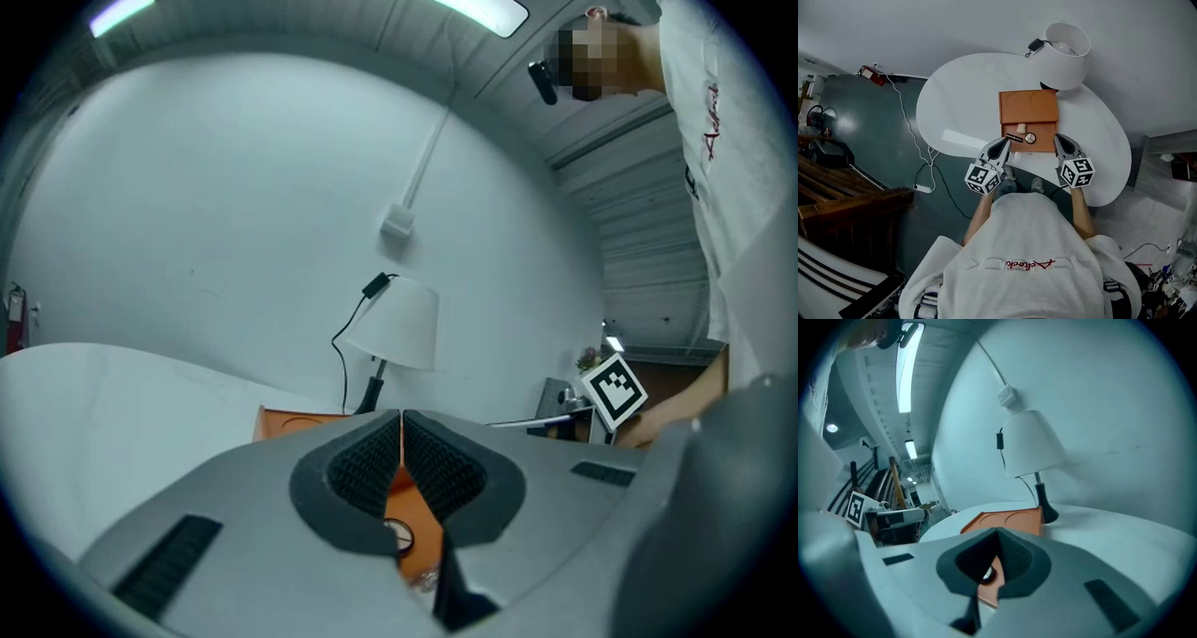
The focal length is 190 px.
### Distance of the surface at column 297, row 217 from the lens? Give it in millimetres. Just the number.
482

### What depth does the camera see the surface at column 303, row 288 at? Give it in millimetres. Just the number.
491

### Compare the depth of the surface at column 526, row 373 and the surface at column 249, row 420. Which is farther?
surface at column 526, row 373

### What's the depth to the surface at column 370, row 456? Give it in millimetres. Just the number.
77

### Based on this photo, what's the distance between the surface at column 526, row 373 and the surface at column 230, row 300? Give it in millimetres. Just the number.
1180

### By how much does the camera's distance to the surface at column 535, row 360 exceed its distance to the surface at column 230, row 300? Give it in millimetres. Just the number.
412

